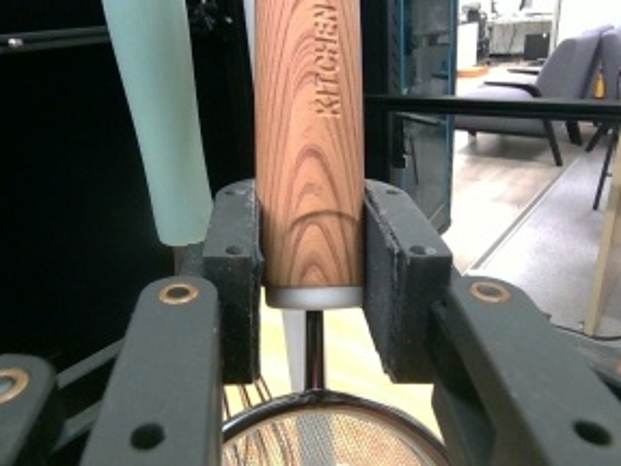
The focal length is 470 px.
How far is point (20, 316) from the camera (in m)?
1.133
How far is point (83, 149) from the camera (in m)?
1.165
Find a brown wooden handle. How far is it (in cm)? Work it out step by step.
Position in the image: (309, 46)
Edges: (258, 120), (361, 118)
Size in pixels = √((361 − 258)² + (120 − 118)²) = 103 px
True size ≈ 2.2 cm
Depth = focal length × true size / size in pixels = 470 × 2.2 / 103 = 10.0 cm
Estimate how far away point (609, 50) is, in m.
2.761
